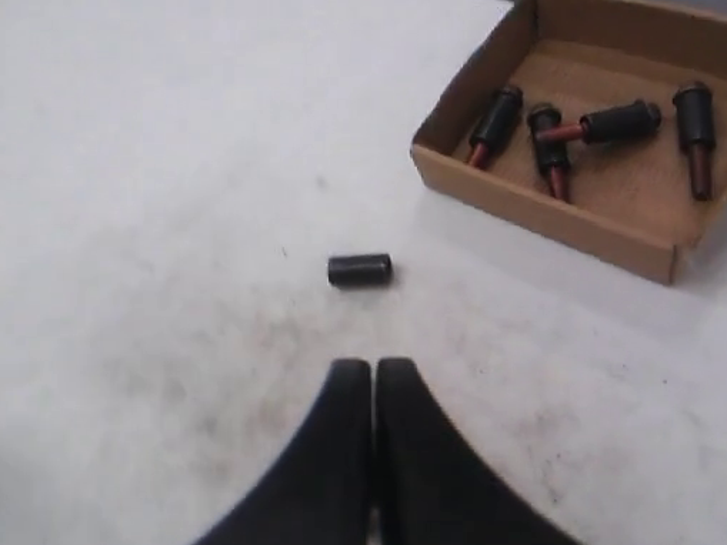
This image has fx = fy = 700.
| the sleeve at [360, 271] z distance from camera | 38.9 centimeters |
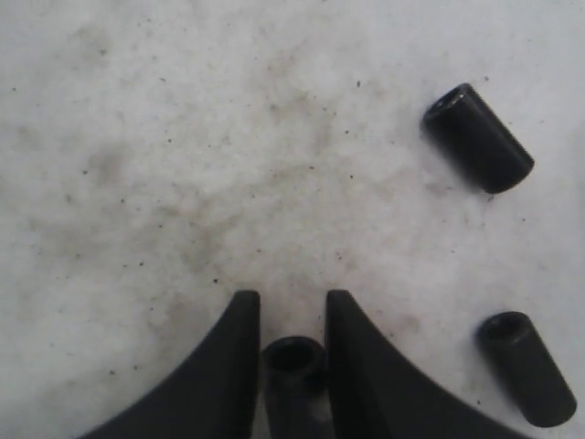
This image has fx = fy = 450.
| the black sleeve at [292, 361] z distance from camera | 12.0 centimeters |
